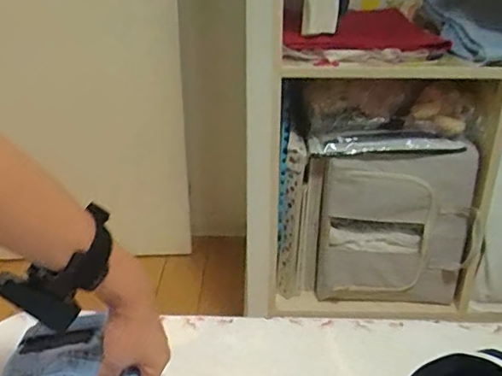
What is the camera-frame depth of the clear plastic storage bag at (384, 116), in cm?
117.0
